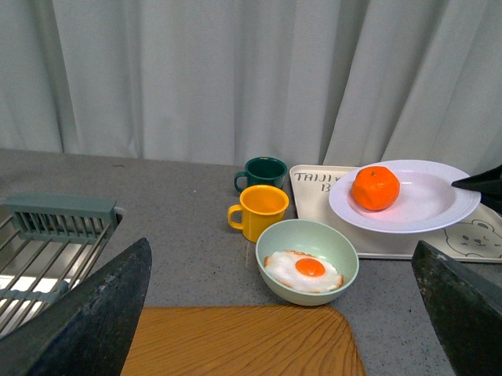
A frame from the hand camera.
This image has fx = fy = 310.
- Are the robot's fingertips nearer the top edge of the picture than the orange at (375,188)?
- no
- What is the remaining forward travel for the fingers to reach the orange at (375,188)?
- roughly 36.3 centimeters
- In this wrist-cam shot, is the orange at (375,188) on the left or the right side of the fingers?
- right
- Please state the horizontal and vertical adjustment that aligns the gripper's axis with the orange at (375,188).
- right 19.3 centimeters; down 18.1 centimeters
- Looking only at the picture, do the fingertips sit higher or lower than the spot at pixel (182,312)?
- higher
